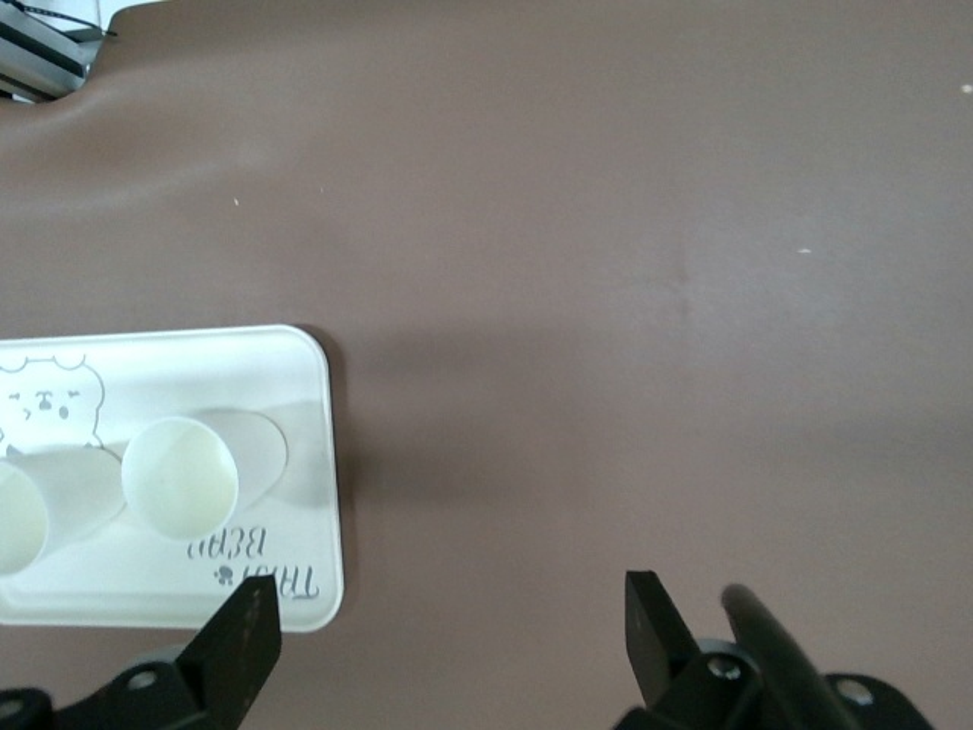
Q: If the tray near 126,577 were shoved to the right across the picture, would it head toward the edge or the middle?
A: the middle
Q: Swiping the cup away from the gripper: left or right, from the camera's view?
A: left
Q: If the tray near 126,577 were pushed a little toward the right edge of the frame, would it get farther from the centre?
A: no
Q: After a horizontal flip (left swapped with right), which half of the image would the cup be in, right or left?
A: right
